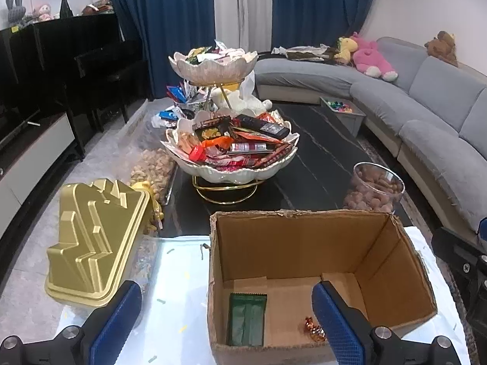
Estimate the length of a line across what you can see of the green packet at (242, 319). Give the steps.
True span ≈ 4.8 cm
Edges: (228, 318), (264, 321)
Span in pixels = √((264 - 228)² + (321 - 318)²) = 36 px
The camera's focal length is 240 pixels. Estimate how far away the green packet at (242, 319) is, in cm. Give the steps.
Distance from the camera = focal length × true span / span in pixels = 240 × 4.8 / 36 = 32.0 cm
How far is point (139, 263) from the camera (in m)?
0.329
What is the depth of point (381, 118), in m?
1.127
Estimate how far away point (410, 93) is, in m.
1.323
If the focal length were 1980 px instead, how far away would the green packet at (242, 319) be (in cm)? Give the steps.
Distance from the camera = focal length × true span / span in pixels = 1980 × 4.8 / 36 = 264.0 cm
